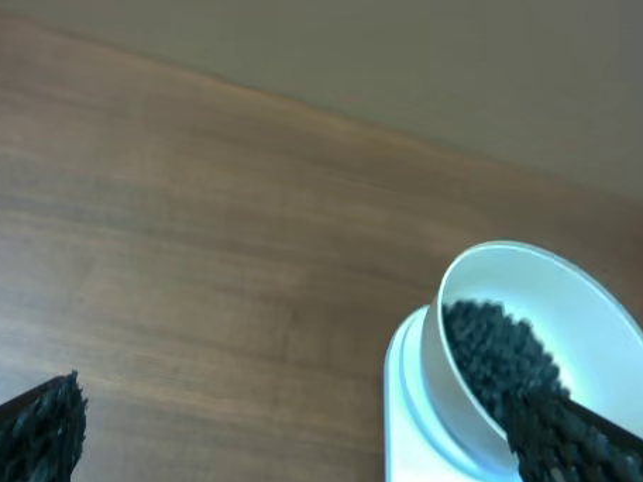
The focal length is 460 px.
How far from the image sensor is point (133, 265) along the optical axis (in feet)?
1.185

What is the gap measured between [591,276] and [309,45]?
40.8 centimetres

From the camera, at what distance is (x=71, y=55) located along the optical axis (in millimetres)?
492

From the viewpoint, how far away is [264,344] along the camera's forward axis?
0.354 m

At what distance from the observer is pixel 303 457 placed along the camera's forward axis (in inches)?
12.28

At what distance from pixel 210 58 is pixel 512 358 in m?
0.443

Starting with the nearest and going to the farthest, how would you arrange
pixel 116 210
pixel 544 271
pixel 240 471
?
1. pixel 240 471
2. pixel 544 271
3. pixel 116 210

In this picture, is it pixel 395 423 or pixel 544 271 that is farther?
pixel 544 271

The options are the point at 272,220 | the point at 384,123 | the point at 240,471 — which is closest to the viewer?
the point at 240,471

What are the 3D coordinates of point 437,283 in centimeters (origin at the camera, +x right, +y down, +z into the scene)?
(11.2, 4.2, 44.5)

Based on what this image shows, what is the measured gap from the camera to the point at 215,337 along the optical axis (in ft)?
1.133

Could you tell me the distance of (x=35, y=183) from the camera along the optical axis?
380mm

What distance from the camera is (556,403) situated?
0.086 m

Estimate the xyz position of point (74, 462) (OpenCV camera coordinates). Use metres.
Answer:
(-0.051, 0.046, 0.092)

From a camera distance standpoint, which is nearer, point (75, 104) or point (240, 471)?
point (240, 471)

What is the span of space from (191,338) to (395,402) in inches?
6.21

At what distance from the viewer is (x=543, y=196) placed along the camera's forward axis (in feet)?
1.924

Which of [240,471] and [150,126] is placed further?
[150,126]

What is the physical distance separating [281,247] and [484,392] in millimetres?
204

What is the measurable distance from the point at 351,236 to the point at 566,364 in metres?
0.212

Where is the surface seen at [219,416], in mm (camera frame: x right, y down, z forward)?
(-70, 121, 311)

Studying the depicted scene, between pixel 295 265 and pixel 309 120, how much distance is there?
213 mm

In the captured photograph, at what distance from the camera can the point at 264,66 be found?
530mm
